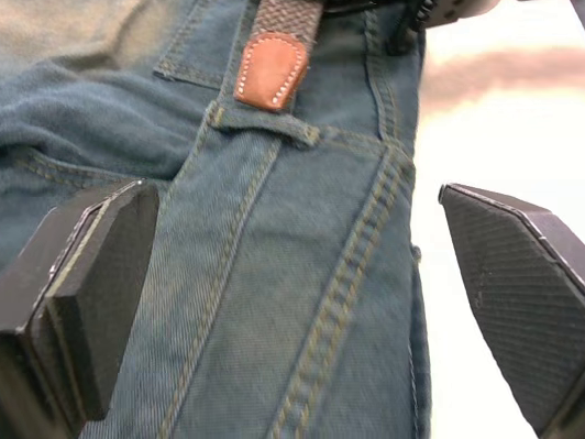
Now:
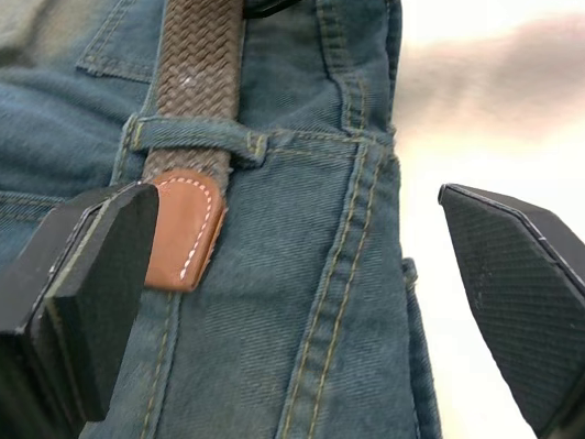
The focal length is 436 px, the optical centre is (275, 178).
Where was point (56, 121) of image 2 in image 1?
[138, 115]
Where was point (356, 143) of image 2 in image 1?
[386, 146]
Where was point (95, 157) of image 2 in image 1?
[167, 147]
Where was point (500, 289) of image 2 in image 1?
on the gripper
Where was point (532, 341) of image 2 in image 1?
on the gripper
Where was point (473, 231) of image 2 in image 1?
on the gripper
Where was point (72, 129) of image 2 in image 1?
[150, 122]
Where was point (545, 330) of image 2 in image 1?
on the gripper
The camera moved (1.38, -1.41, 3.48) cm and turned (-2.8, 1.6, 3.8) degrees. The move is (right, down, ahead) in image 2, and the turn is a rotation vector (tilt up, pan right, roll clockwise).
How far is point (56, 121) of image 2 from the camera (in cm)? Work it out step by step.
Same point in image 1: (138, 115)
Lens distortion: small
Corrected for the turn = (138, 115) rotated by (2.8, -1.6, -3.8) degrees = (119, 102)
Parallax in x = 119 - 56 = 63 px
Pixels from centre = 119 - 275 = -156 px
Depth = (focal length · move right - pixels from centre · move ahead) / parallax = (436 · 1.38 - (-156) · 3.48) / 63 = (601.68 - (-542.88)) / 63 = 1144.56 / 63 = 18.2 cm
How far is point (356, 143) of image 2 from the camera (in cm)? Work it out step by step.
Same point in image 1: (386, 146)
Lens distortion: small
Corrected for the turn = (386, 146) rotated by (2.8, -1.6, -3.8) degrees = (371, 118)
Parallax in y = 118 - 143 = -25 px
Pixels from centre = 118 - 178 = -60 px
Depth = (focal length · move down - pixels from centre · move ahead) / parallax = (436 · (-1.41) - (-60) · 3.48) / (-25) = (-614.76 - (-208.8)) / (-25) = -405.96 / (-25) = 16.2 cm
